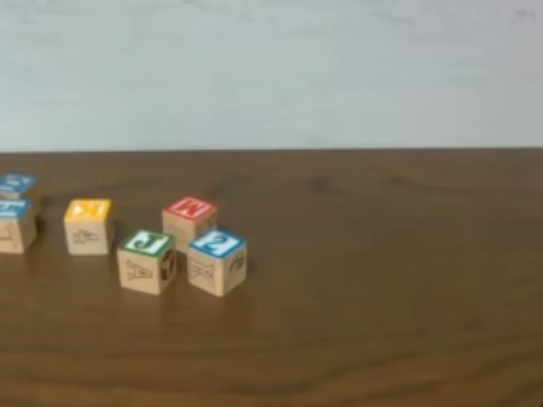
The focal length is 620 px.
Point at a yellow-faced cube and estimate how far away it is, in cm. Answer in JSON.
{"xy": [87, 216], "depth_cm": 44.3}
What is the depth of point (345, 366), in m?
0.350
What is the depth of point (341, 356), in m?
0.358
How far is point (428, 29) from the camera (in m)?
0.566
